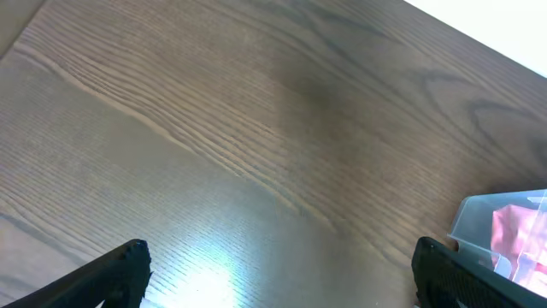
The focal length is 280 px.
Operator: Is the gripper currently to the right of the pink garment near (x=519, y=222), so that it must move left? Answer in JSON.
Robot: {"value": false}
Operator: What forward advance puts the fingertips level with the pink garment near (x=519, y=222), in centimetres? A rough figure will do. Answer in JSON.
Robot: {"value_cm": 18}
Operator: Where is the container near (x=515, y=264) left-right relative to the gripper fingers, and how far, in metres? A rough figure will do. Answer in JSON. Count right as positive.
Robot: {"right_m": 0.27}
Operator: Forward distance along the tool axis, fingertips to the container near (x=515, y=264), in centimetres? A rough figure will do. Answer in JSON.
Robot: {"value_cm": 15}
